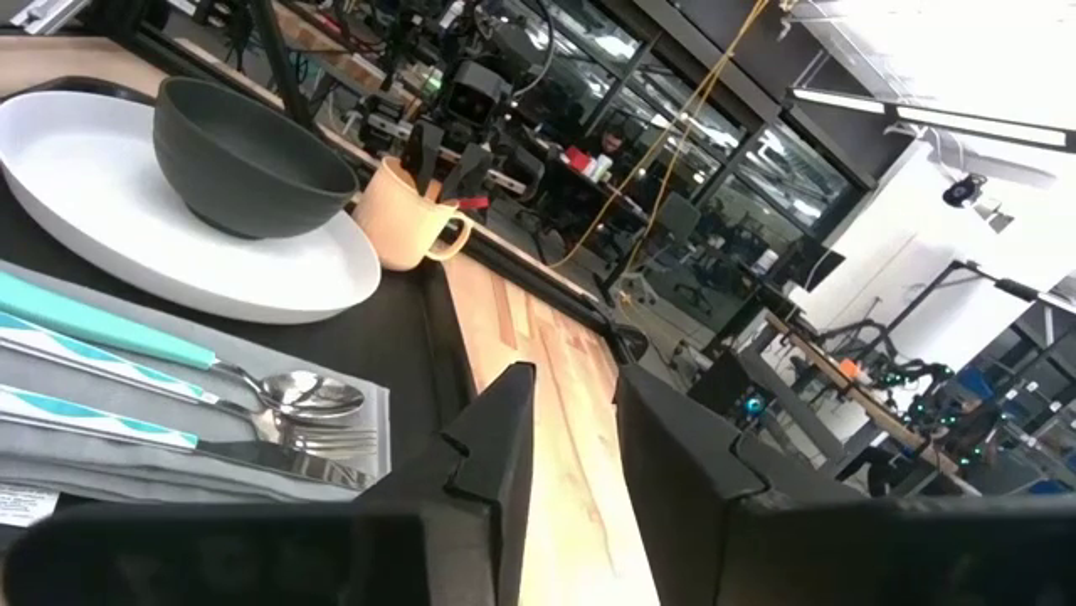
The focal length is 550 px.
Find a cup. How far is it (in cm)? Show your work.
Location: (400, 219)
Edges: (384, 266), (436, 182)
Span in pixels = √((436 - 384)² + (266 - 182)²) = 99 px
True span ≈ 9.8 cm
Distance from the camera = focal length · true span / span in pixels = 550 · 9.8 / 99 = 54.4 cm
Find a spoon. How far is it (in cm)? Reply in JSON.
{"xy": [305, 394], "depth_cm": 31.2}
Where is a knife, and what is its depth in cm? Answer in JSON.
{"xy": [27, 409], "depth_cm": 20.8}
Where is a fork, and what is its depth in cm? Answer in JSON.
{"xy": [330, 440], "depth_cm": 29.9}
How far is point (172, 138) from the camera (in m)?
0.349
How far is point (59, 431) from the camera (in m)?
0.211
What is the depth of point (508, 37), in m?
0.555
